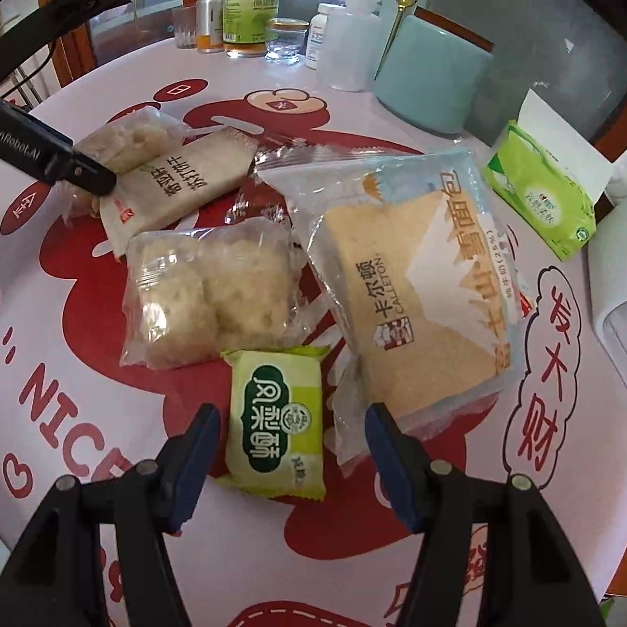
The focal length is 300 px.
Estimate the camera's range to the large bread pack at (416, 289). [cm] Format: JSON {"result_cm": 11.2}
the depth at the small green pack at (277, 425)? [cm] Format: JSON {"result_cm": 11.5}
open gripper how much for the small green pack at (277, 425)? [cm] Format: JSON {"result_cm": 3.8}
